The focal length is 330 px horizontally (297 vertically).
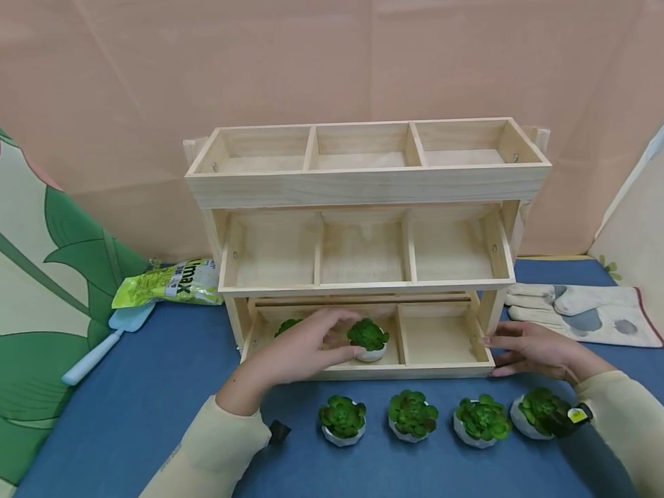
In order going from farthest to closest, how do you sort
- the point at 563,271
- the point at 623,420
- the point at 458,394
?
the point at 563,271
the point at 458,394
the point at 623,420

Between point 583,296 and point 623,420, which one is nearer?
point 623,420

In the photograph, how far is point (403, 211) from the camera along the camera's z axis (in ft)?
1.581

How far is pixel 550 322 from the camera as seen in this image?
1.924 feet

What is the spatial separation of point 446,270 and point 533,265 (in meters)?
0.364

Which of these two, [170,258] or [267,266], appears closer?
[267,266]

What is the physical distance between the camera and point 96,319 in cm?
62.4

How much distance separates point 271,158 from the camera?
464mm

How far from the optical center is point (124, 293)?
65.4cm

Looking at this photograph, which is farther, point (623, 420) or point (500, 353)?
point (500, 353)

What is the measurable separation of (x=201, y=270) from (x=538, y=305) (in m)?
0.675

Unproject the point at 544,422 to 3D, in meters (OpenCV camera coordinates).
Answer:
(0.283, 0.256, 0.426)

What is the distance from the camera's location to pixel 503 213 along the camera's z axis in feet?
1.516

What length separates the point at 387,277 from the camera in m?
0.485

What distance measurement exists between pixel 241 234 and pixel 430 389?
40.4 centimetres

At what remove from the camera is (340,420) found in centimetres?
45.1

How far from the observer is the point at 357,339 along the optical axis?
1.757ft

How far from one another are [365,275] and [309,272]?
0.275 feet

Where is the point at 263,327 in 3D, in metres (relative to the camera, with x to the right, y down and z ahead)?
(-0.127, 0.163, 0.620)

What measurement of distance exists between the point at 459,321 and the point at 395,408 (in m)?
0.221

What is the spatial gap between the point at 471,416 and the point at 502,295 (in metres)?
0.195

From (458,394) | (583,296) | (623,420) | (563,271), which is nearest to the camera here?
(623,420)

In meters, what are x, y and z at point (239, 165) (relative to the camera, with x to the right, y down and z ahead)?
(-0.131, -0.132, 0.471)
